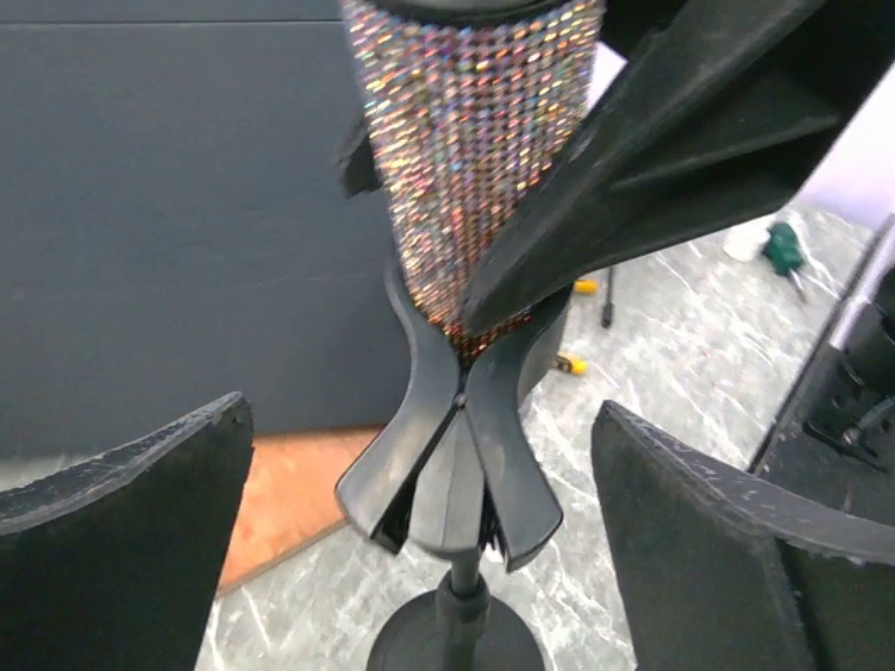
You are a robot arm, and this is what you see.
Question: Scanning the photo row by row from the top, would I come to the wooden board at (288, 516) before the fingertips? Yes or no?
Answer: no

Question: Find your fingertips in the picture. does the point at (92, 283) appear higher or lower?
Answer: higher

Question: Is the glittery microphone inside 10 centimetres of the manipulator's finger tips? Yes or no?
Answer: yes

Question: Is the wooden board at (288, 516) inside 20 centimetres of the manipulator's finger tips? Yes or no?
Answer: no

